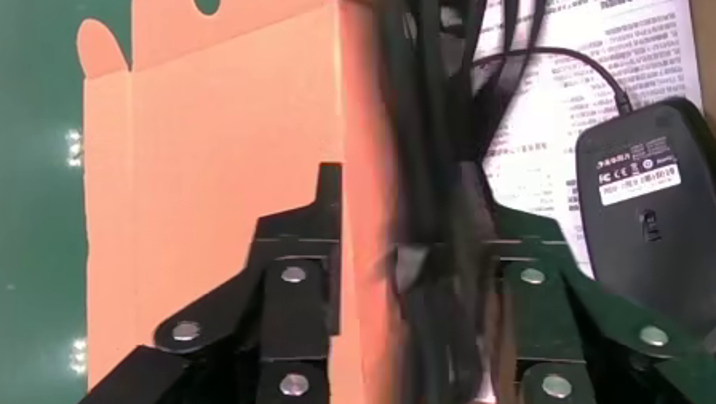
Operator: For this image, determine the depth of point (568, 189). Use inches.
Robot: 12.2 inches.
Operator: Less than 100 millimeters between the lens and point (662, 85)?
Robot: No.
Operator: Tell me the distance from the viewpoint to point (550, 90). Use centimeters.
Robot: 31.5 centimeters.
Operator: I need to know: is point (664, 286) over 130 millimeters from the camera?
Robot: Yes.
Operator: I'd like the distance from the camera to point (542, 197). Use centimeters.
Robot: 31.7 centimeters.
